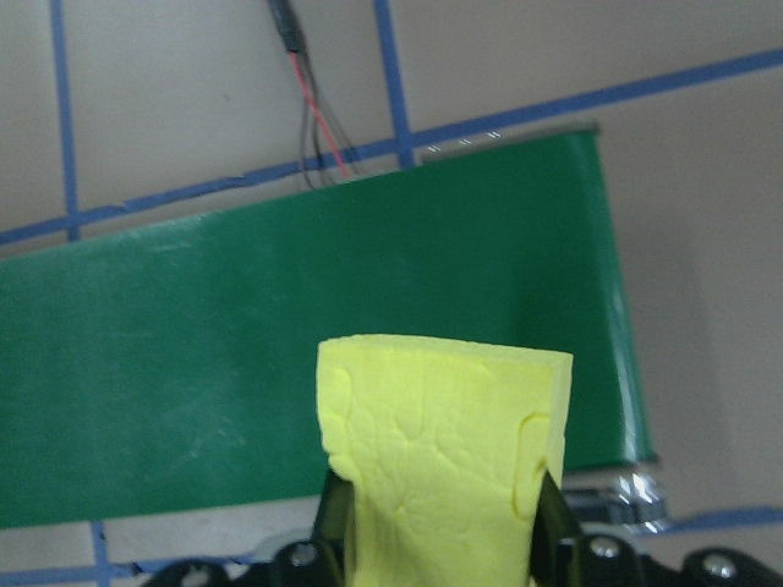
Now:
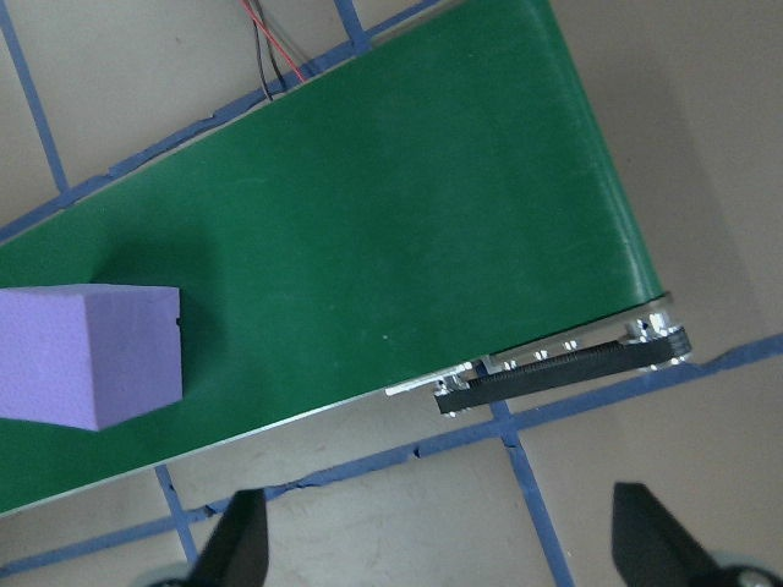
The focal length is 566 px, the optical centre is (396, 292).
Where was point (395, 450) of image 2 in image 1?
hidden
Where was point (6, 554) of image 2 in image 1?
out of view
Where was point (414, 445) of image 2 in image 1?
hidden
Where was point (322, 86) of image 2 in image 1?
[365, 183]
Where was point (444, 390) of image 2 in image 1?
hidden
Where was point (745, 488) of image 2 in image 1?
out of view
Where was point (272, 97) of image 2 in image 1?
[306, 173]
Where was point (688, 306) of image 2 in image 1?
[671, 468]
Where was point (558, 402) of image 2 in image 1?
hidden
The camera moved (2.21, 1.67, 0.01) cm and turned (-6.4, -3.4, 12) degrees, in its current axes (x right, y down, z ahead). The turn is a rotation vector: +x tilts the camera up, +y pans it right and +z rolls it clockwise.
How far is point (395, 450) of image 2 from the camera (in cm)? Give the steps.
Match in image 1: hidden, so can't triangulate
Depth ≈ 34.8 cm
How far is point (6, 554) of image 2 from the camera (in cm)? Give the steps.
Match in image 1: out of view, so can't triangulate
Depth ≈ 44.0 cm
